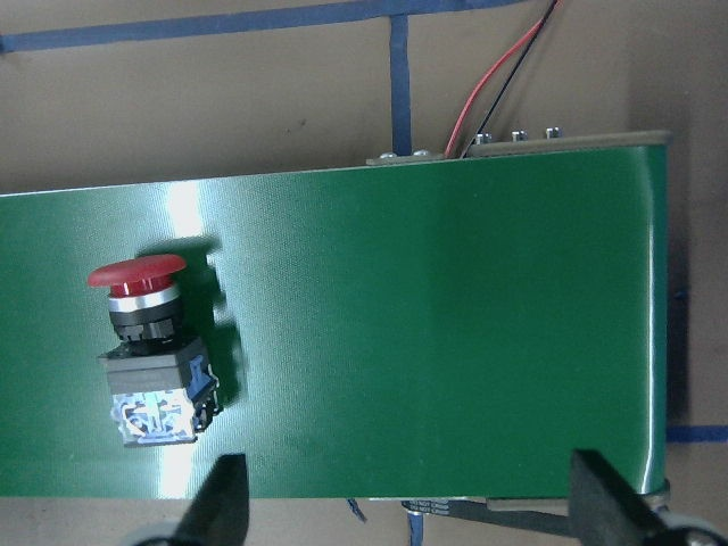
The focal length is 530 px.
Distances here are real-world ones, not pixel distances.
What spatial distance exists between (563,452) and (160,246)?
0.20 m

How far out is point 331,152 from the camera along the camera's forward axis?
296mm

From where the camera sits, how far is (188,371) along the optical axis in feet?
0.74

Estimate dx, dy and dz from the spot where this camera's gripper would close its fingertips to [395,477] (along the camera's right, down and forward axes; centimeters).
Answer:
(0.1, 3.5, 8.1)

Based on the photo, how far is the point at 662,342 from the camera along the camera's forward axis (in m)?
0.22

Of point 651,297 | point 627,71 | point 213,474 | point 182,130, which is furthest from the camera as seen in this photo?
point 182,130

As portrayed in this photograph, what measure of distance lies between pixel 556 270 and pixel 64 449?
0.25 metres

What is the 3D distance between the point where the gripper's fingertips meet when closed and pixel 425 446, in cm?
8.2

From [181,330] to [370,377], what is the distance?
0.09m

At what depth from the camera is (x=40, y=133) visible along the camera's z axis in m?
0.31

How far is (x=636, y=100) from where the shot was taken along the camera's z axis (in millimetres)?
275

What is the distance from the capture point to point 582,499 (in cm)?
13.5

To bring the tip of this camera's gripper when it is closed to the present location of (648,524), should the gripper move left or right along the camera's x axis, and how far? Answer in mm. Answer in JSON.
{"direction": "right", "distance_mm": 47}

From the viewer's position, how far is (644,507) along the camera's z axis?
4.44 inches

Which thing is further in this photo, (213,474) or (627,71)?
(627,71)

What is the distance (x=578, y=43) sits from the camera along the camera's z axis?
0.27 metres

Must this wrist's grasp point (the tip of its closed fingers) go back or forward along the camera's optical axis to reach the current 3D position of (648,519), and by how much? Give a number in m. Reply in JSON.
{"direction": "back", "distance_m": 0.050}

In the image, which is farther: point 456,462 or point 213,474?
point 456,462

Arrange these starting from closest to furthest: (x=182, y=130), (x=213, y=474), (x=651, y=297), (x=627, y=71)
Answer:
(x=213, y=474) < (x=651, y=297) < (x=627, y=71) < (x=182, y=130)

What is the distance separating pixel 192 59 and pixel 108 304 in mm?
152

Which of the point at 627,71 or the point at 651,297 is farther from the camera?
the point at 627,71

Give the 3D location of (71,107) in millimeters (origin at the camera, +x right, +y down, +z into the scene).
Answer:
(-173, -97, 310)

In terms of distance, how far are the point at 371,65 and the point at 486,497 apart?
0.742ft

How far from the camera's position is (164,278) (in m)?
0.23

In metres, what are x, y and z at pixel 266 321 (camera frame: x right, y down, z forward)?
(-0.045, 0.022, 0.240)

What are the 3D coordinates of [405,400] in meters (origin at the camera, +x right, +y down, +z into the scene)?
(0.018, 0.057, 0.237)

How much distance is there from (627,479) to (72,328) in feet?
0.86
